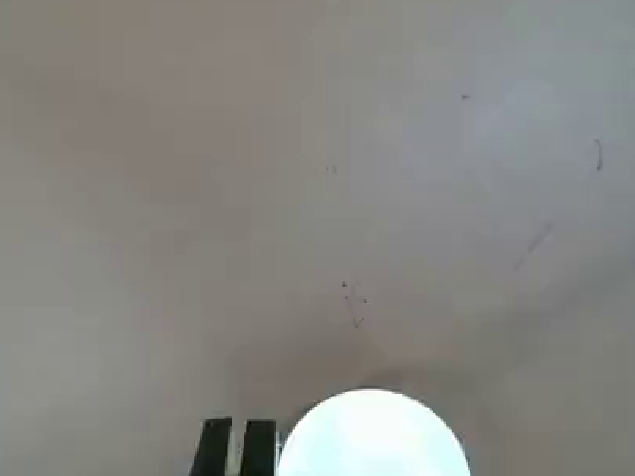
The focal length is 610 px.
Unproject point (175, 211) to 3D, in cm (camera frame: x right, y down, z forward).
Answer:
(-10.5, -1.9, 44.4)

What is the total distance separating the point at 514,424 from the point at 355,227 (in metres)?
0.172

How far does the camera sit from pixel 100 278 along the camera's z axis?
1.463 ft

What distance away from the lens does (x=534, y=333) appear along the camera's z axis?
1.396 feet

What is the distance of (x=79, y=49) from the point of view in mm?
451

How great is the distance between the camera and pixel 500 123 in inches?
16.95

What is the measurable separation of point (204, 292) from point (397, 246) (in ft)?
0.468

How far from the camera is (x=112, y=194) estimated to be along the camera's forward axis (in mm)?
447

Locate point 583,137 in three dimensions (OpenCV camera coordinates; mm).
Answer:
(181, -68, 426)

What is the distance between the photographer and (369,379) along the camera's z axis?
43.2 centimetres

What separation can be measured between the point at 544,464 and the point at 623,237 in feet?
0.533

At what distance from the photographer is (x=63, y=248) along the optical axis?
1.470 ft

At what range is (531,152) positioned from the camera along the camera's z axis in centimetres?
42.9

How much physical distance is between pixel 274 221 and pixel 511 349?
7.30 inches

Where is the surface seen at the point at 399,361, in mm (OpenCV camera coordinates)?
(56, 86, 431)

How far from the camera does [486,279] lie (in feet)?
1.405

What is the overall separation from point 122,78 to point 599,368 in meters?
0.396

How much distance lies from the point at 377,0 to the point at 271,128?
0.388 feet
